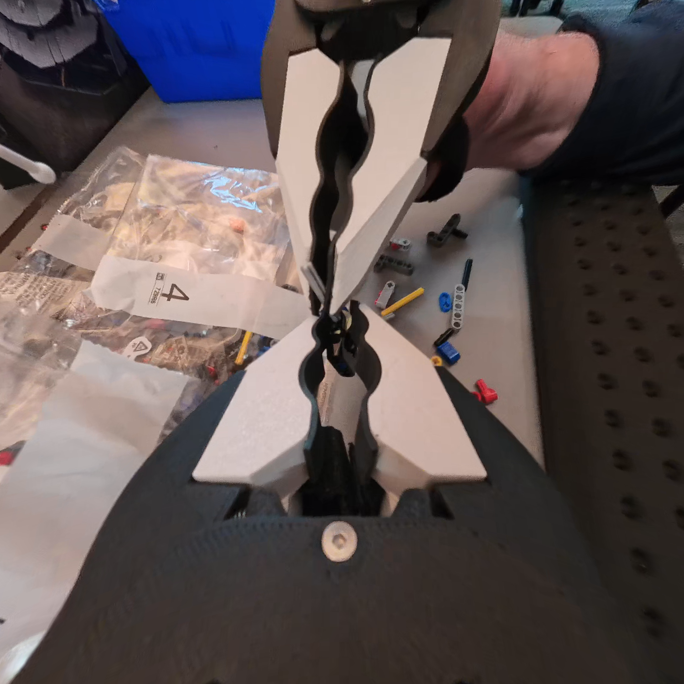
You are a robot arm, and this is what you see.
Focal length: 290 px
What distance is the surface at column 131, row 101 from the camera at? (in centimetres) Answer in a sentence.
The distance between the lens and the surface at column 131, row 101 is 40.8cm.

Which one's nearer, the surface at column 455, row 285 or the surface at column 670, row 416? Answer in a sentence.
Of the two, the surface at column 455, row 285 and the surface at column 670, row 416, the one nearest the camera is the surface at column 670, row 416.

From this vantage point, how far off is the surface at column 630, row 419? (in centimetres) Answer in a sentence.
The surface at column 630, row 419 is at a depth of 15.7cm.

